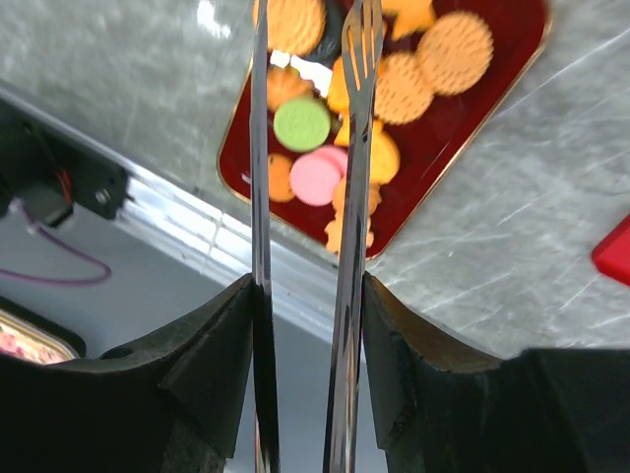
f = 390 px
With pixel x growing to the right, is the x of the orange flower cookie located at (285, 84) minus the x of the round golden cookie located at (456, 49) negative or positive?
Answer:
negative
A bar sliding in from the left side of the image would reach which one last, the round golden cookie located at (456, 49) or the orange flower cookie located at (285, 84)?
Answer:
the round golden cookie
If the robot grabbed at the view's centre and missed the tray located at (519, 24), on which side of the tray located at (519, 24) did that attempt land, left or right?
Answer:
left
